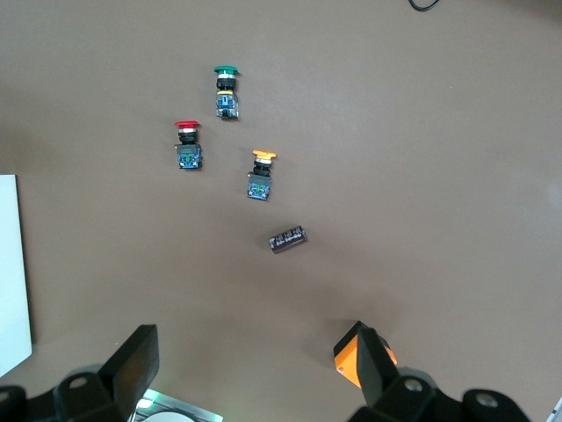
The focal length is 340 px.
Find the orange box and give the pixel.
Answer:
(351, 362)

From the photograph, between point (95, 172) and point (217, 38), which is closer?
point (217, 38)

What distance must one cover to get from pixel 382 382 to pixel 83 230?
2.124ft

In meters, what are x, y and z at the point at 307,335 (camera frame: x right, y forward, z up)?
(0.046, 0.636, -0.230)

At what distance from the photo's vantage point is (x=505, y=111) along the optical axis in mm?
552

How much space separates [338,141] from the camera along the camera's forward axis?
0.573 m

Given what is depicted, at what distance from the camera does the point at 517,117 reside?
55.3cm

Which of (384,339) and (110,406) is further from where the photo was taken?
(384,339)

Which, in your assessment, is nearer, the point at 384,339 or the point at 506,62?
the point at 506,62

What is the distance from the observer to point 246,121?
0.574 metres

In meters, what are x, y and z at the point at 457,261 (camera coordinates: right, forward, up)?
(0.308, 0.599, -0.087)

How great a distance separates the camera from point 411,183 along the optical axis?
57.9cm

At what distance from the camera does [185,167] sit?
1.852ft

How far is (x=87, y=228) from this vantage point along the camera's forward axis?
24.42 inches

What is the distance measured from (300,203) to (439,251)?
0.849 ft

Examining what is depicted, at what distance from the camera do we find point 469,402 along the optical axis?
0.096 m

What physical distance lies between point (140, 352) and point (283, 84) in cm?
50.8

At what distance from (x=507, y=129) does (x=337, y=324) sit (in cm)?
44.5
